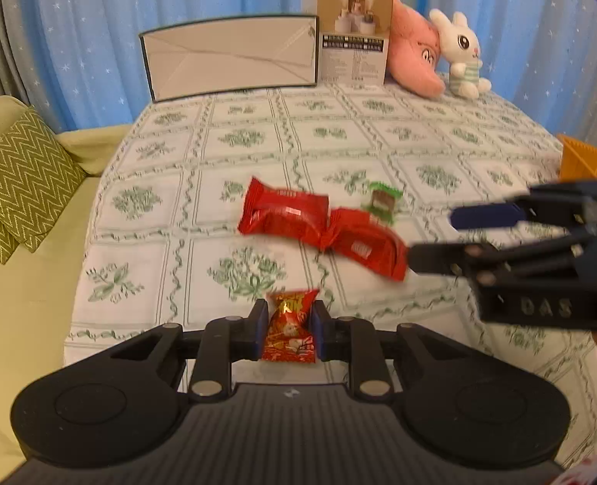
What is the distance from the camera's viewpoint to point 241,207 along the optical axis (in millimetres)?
237

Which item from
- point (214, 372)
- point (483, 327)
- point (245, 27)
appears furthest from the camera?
point (245, 27)

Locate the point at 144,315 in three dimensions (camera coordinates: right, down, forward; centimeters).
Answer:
(-10.3, 5.0, 16.8)

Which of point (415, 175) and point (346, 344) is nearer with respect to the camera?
point (346, 344)

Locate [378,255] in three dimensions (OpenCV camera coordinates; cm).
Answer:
(5.4, 0.9, 19.0)

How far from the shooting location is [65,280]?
555 millimetres

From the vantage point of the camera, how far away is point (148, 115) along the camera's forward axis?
36.2 centimetres

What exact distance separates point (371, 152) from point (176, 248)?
221 millimetres

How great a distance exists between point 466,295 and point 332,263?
0.11 metres

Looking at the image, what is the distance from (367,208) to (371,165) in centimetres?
7.3

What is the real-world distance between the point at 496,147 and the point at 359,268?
32.7 centimetres

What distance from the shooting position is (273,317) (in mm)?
144

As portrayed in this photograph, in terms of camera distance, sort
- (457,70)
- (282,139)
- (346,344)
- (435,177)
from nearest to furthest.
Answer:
(346,344) < (435,177) < (282,139) < (457,70)

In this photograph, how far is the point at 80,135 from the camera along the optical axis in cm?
73.7

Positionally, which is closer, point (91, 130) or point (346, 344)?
point (346, 344)

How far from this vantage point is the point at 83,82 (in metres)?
0.69

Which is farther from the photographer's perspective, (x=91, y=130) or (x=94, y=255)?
(x=91, y=130)

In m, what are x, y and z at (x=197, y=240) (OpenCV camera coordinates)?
(-0.077, -0.001, 0.212)

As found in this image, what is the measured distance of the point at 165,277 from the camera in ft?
0.62

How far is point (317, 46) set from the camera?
1.234 ft

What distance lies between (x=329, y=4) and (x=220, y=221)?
15.48 inches

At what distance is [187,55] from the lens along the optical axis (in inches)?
13.70
